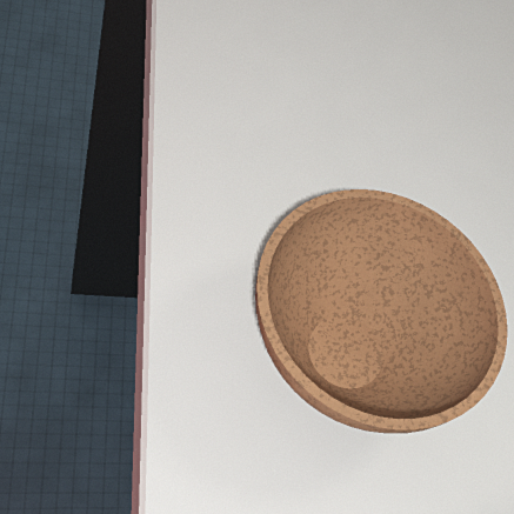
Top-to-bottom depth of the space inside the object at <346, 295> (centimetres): 4.8 cm
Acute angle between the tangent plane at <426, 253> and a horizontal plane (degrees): 65°
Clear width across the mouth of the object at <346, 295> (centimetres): 8.9 cm
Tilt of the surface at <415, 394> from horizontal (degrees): 53°
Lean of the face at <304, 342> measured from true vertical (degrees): 46°
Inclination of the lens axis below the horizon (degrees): 58°
